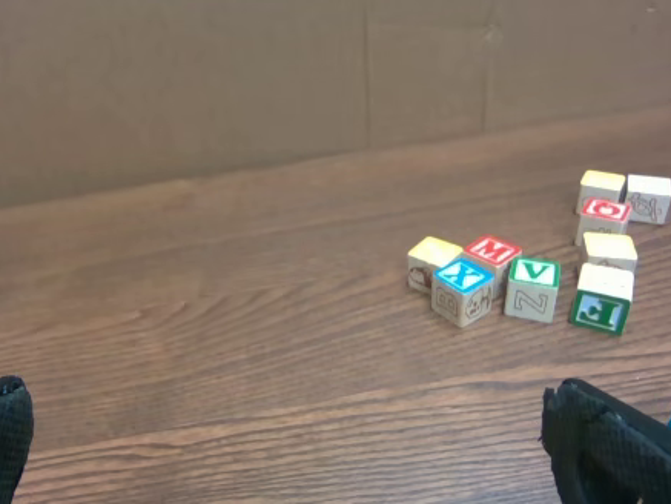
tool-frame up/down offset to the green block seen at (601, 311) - Down: 11.2 centimetres.
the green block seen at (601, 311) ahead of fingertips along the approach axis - 18.7 centimetres.
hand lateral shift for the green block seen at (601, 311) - Right: 19.9 centimetres.
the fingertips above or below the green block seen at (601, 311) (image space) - Below.
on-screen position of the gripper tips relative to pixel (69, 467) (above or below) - Above.
